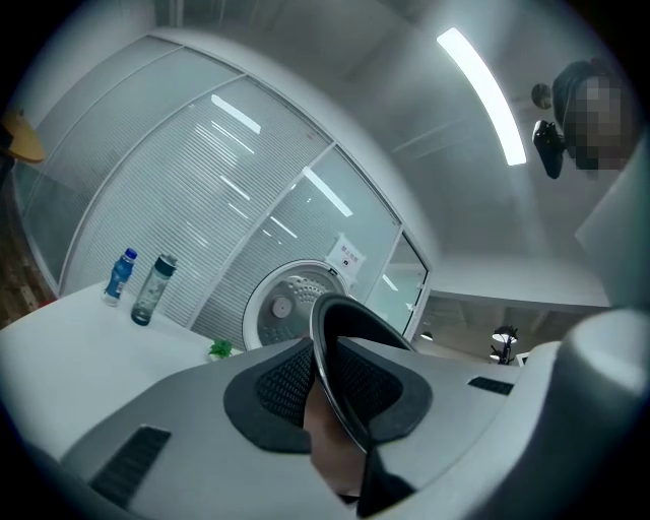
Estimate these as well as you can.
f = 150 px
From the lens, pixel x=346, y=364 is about 91 mm away.
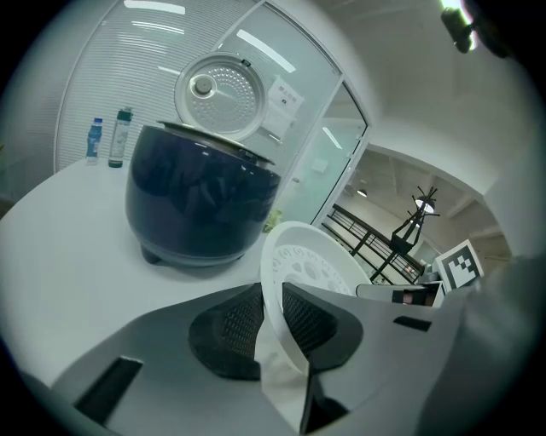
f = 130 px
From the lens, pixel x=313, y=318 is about 69 mm away.
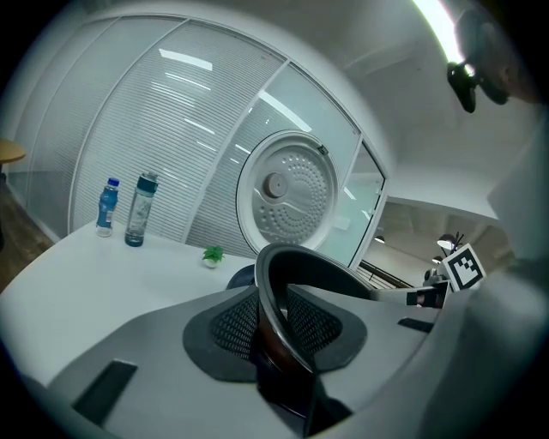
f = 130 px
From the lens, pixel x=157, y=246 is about 412 mm away.
